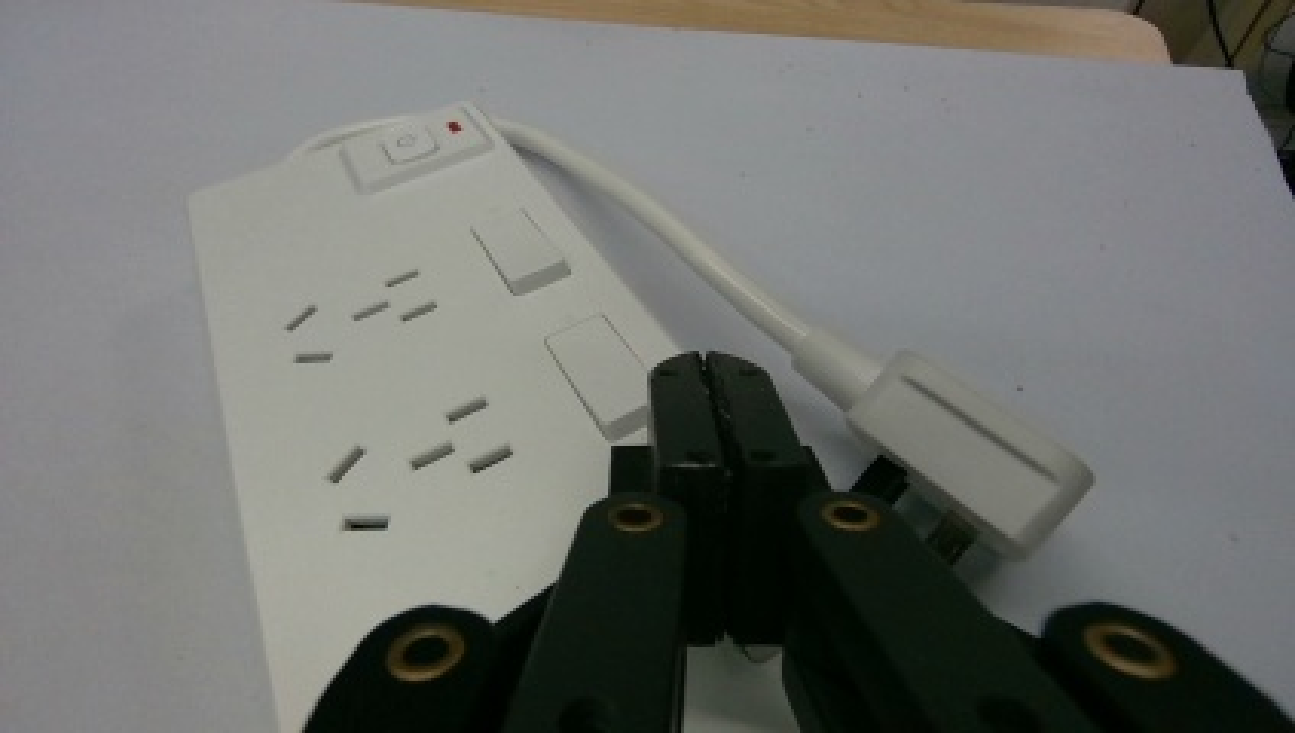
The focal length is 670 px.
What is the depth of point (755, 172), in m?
0.209
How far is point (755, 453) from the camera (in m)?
0.079
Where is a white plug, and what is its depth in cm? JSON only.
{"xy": [966, 450], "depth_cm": 10.3}
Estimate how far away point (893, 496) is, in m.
0.102
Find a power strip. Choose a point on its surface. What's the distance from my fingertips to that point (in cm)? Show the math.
Where the fingertips would meet: at (698, 404), depth ~ 11.2 cm
Power strip: at (413, 401), depth ~ 12.8 cm
Forward = object depth - fingertip depth = 12.8 - 11.2 = 1.6 cm
Right of the fingertips ~ -5.4 cm
Down from the fingertips ~ 0.0 cm
Straight-line distance = sqrt(forward**2 + right**2 + down**2) = sqrt(1.6**2 + (-5.4)**2 + 0.0**2) = 5.6 cm
